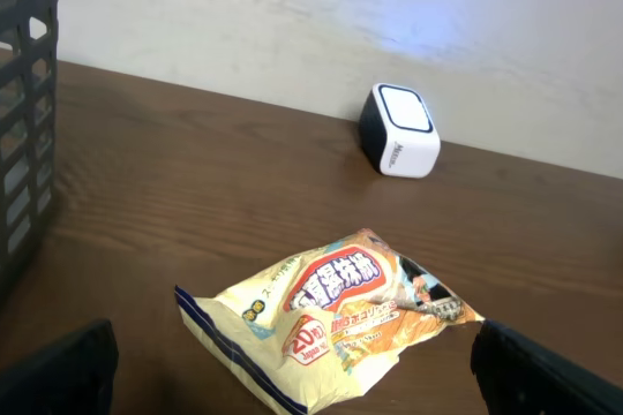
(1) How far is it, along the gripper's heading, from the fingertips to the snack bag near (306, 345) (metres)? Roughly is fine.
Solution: 0.10 metres.
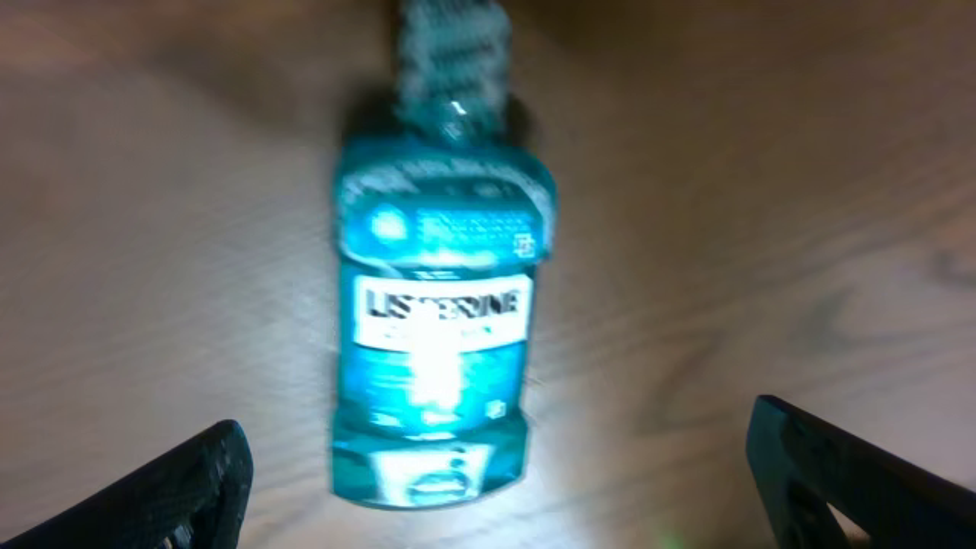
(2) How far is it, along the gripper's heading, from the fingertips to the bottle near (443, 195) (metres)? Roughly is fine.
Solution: 0.07 metres.
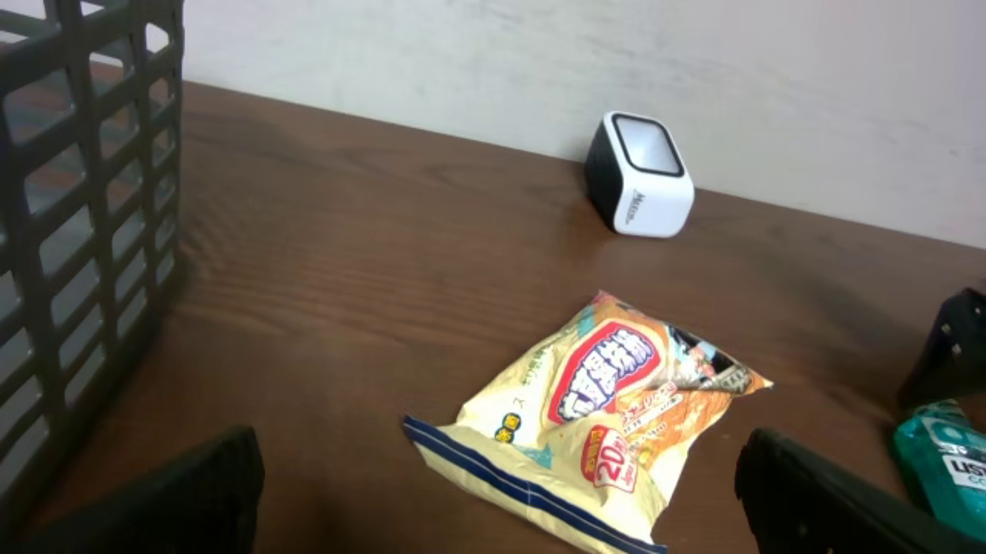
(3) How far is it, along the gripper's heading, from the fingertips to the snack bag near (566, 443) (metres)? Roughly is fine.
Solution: 0.12 metres.
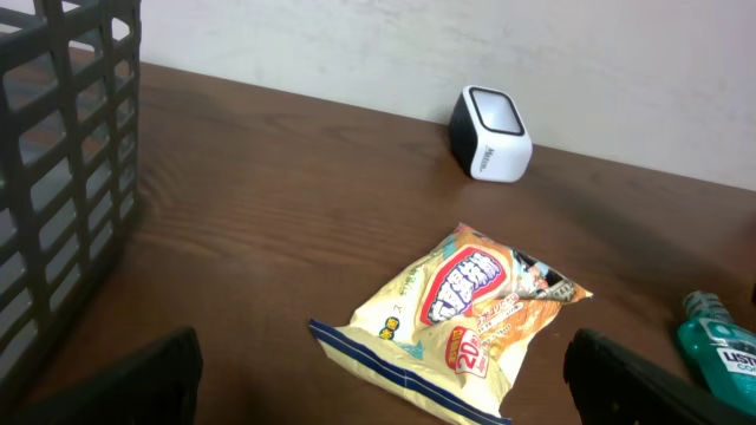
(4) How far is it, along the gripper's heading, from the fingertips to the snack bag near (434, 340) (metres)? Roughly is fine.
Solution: 0.12 metres.
